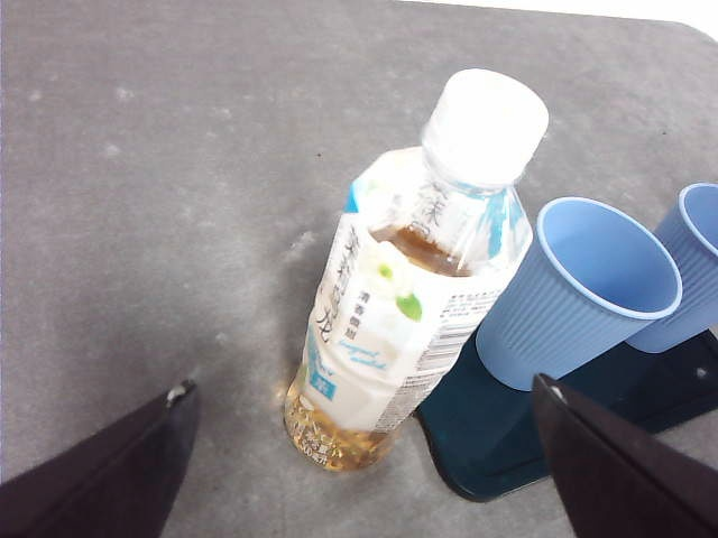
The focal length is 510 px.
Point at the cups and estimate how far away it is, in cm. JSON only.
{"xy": [583, 291], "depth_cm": 24.7}
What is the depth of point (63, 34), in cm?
45.2
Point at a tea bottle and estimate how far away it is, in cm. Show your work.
Pixel: (404, 303)
Edge pixels: (340, 220), (481, 315)
Size in the image = √((481 − 340)² + (315 − 220)²) = 170 px
True size ≈ 5.7 cm
Distance from the camera = focal length × true size / size in the image = 510 × 5.7 / 170 = 17.1 cm
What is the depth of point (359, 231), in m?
0.159
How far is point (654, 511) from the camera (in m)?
0.076
